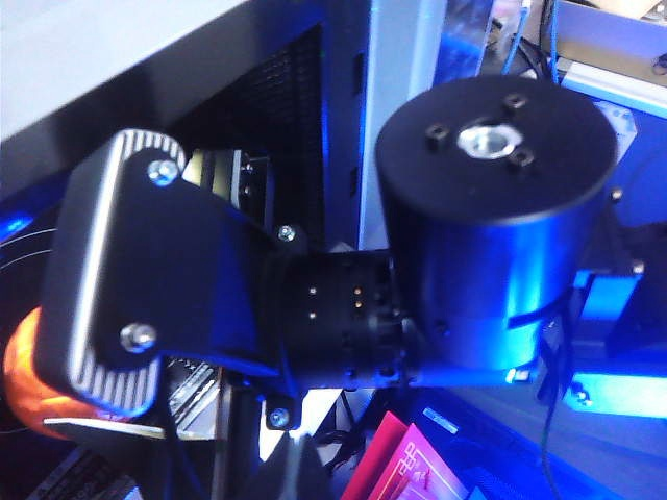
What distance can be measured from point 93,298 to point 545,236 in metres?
0.107

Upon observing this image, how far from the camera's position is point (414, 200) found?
122mm

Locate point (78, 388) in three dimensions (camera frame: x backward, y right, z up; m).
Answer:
(-0.105, -0.058, -0.030)

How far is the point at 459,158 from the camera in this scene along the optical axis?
0.126m

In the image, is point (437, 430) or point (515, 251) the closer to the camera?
point (515, 251)

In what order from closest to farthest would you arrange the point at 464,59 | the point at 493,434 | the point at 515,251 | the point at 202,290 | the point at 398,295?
1. the point at 515,251
2. the point at 202,290
3. the point at 398,295
4. the point at 464,59
5. the point at 493,434

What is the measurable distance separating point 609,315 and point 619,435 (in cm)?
55.1

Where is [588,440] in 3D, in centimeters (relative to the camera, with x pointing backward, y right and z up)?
(-57.7, 29.8, -23.0)

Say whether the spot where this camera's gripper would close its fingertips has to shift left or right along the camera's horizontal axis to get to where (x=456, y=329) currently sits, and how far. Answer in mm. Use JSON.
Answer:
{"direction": "right", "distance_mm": 44}

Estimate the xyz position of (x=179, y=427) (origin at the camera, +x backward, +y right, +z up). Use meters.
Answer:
(-0.286, -0.098, -0.106)

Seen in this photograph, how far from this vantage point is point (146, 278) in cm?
12.3

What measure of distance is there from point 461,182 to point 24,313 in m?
0.321

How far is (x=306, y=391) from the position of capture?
200mm

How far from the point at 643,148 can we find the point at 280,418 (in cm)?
63.3

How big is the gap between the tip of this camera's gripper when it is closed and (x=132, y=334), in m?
0.050

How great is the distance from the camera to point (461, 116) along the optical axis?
0.439ft

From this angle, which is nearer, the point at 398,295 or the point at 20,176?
the point at 20,176

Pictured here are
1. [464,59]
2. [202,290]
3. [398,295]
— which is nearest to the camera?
[202,290]

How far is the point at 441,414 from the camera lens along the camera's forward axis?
0.660 m

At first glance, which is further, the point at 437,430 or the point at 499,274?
the point at 437,430

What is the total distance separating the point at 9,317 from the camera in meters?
0.318

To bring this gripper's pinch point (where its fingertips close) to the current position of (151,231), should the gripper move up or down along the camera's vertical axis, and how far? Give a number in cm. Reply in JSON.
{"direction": "up", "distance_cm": 4.3}

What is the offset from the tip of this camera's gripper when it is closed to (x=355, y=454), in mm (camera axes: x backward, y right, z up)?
(-580, 29, -252)

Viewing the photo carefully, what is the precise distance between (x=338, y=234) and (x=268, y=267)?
0.537 ft

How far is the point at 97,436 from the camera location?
0.180 m

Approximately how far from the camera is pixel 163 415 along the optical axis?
0.554 ft

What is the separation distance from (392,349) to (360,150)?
6.44 inches
